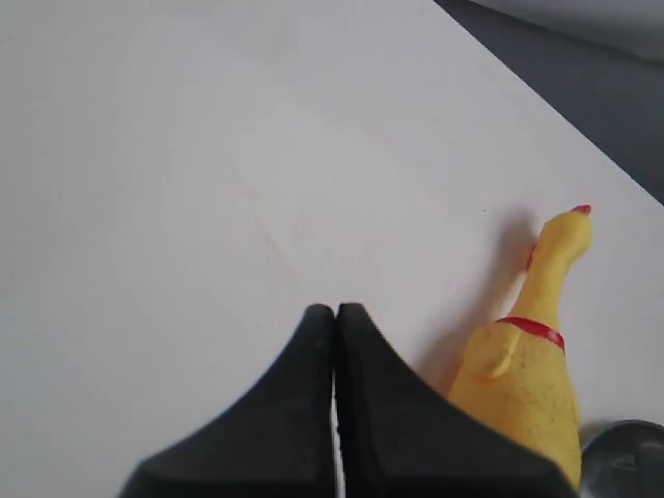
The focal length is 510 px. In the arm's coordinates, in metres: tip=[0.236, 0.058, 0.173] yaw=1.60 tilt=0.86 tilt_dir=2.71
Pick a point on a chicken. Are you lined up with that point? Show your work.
Chicken: at (529, 363)
Where the gripper would land, going straight down: (167, 405)
Gap right in the image ≈ 0.214 m
Gap up in the image ≈ 0.030 m
Image right, in the arm's axes = (cos(yaw), sin(yaw)) = (cos(1.60), sin(1.60)) = (-0.029, 1.000)
Image up, in the arm's axes = (-sin(yaw), cos(yaw)) = (-1.000, -0.029)
Move = gap right × image right + gap up × image up = 0.214 × (-0.029, 1.000) + 0.030 × (-1.000, -0.029) = (-0.036, 0.213) m
Goal = tip + move = (0.236, 0.058) + (-0.036, 0.213) = (0.200, 0.271) m
Length of the move = √((-0.036)² + 0.213²) = 0.216 m
Lined up (within 0.02 m)? 0.216 ≥ 0.02, so no
